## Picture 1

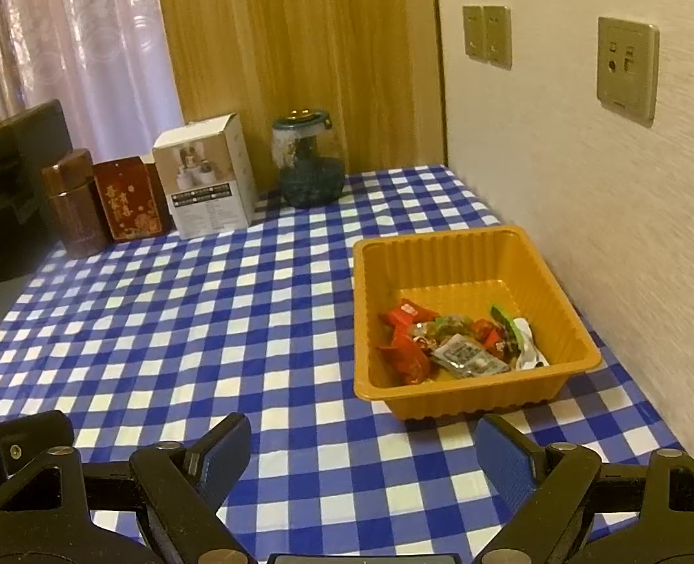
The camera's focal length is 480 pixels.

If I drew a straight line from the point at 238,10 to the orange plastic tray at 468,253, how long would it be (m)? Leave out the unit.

0.596

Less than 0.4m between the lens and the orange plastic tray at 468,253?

no

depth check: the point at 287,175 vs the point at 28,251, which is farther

point at 28,251

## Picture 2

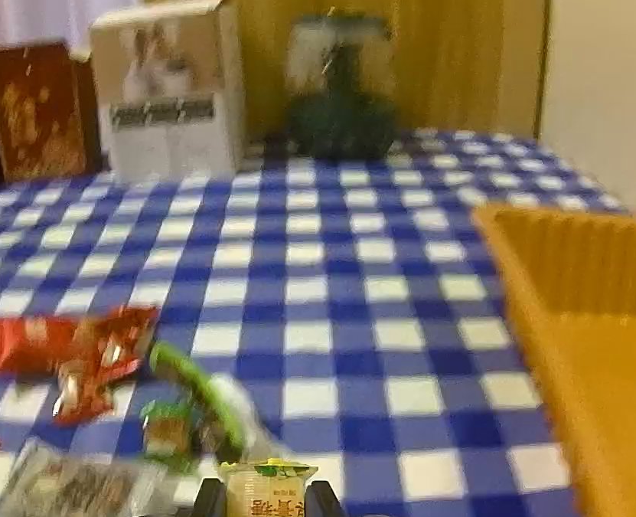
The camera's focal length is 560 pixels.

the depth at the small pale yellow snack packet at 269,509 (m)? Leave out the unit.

0.118

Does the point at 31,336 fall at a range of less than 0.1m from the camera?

no

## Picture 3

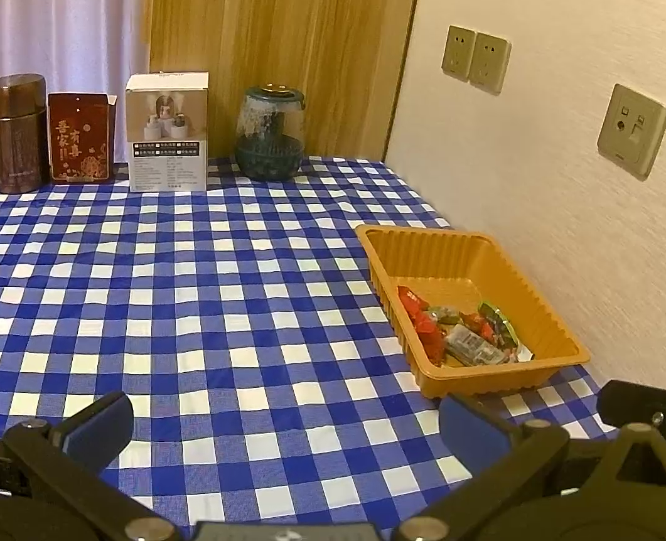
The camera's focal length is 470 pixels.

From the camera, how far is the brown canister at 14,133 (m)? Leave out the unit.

0.606

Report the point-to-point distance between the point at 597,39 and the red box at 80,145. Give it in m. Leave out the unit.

0.785

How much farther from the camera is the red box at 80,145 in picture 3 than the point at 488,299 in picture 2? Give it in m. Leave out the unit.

0.302

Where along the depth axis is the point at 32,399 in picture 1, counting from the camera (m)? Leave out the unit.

0.507

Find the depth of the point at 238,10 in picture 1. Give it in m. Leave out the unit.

0.756

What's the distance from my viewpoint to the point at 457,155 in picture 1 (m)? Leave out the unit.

0.903

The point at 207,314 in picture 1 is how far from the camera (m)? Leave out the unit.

0.622

